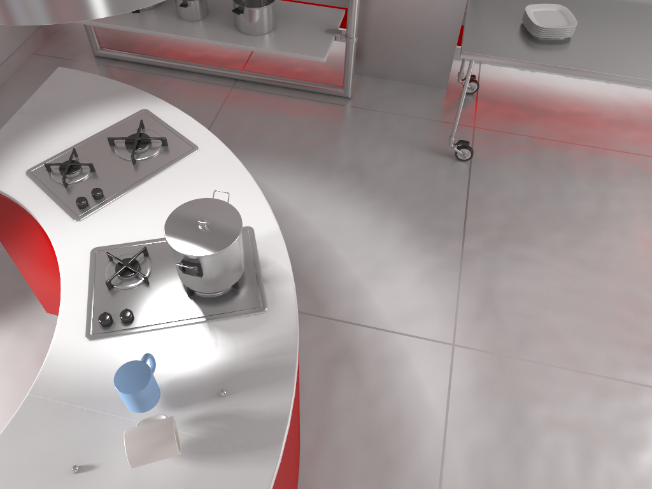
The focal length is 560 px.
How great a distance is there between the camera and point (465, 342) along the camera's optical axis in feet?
7.98

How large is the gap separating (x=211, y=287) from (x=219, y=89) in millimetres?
2368

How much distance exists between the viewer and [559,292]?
8.57 ft

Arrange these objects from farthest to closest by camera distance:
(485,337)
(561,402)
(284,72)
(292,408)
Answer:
(284,72) > (485,337) > (561,402) > (292,408)

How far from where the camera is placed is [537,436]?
7.15ft

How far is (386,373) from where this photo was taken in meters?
2.33

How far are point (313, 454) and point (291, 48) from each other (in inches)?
82.4

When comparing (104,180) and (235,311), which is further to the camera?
(104,180)

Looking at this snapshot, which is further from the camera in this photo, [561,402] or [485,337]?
[485,337]

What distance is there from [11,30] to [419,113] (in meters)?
2.56

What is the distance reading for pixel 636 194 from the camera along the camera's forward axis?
304 centimetres

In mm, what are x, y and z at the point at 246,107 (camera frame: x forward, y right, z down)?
(3399, -477, -822)

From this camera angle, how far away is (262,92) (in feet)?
11.5

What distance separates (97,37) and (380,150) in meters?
1.96

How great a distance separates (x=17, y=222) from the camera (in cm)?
183

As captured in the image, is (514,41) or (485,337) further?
(514,41)

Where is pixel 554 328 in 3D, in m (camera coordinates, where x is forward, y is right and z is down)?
(2.49, 1.01, 0.37)

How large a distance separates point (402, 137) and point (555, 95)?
1105 millimetres

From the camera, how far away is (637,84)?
256 centimetres

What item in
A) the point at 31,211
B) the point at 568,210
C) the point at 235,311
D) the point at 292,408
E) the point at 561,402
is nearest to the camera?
the point at 292,408

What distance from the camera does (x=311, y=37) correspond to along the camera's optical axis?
3.16 m

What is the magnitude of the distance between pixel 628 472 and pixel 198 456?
66.9 inches

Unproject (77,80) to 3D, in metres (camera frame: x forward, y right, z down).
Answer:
(2.07, -0.91, -0.60)
